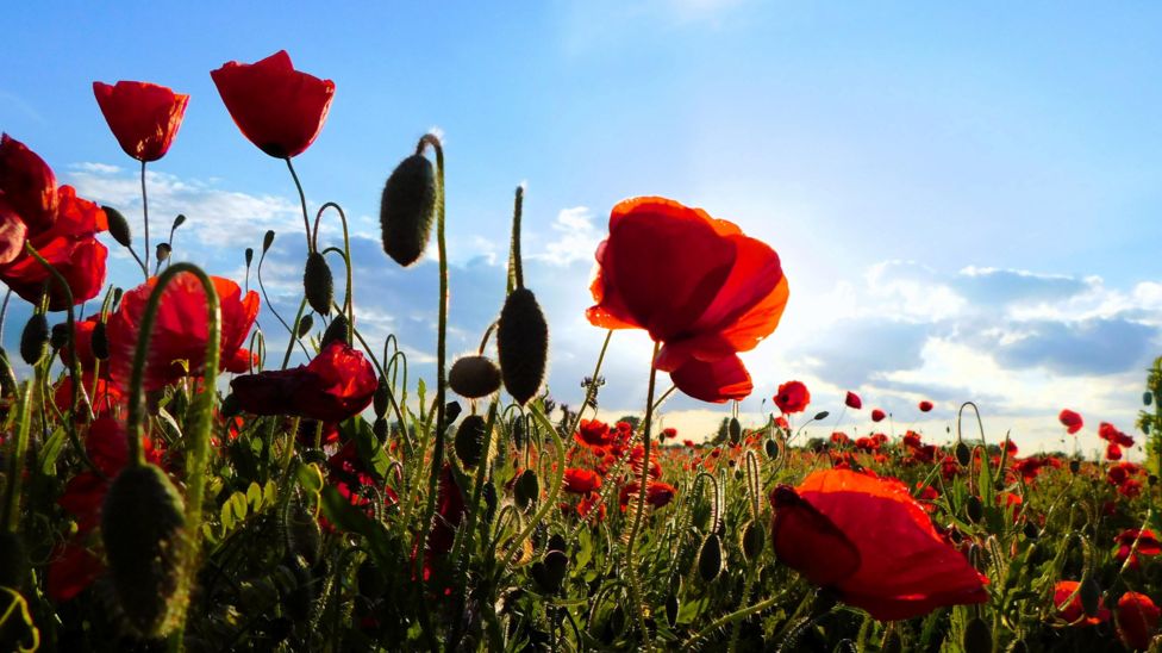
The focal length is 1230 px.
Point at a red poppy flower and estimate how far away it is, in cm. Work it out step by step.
Location: (869, 546)
Edge pixels: (772, 496), (984, 601)
Apparent size = √((984 − 772)² + (601 − 496)²) = 237 px
Actual size ≈ 6.5 cm
Distance = focal length × actual size ÷ apparent size = 1230 × 6.5 ÷ 237 = 33.7 cm
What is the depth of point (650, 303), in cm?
36.9
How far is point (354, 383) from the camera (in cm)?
39.6
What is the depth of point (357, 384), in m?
0.397
